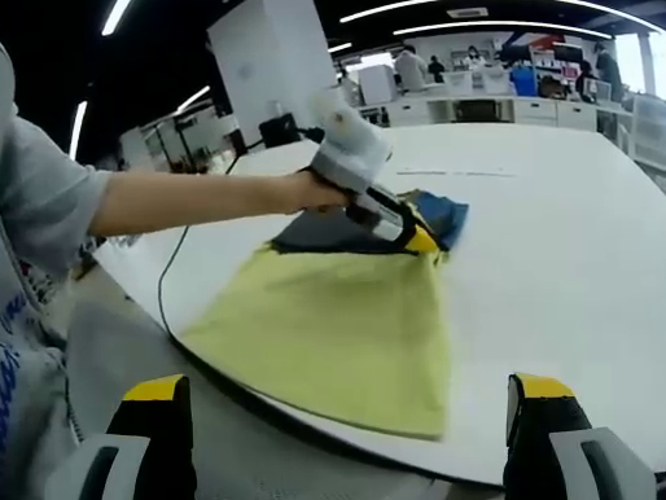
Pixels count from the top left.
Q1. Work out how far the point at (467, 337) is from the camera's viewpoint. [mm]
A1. Depth: 238 millimetres.

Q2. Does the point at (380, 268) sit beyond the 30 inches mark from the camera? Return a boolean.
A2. False

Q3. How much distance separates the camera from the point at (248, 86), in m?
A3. It's 2.836 metres away.

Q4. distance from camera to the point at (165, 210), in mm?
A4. Roughly 259 millimetres from the viewpoint.

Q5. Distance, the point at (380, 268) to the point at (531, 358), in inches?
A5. Roughly 8.8 inches in a straight line.

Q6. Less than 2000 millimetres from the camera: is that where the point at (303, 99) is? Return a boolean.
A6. False

